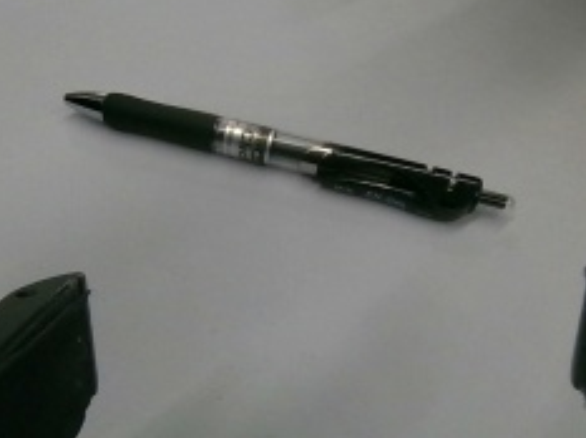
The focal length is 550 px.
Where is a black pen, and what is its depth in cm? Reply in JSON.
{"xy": [277, 154], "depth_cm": 17.6}
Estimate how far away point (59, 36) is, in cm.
21.8
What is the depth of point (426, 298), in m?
0.154
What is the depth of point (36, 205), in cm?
16.6
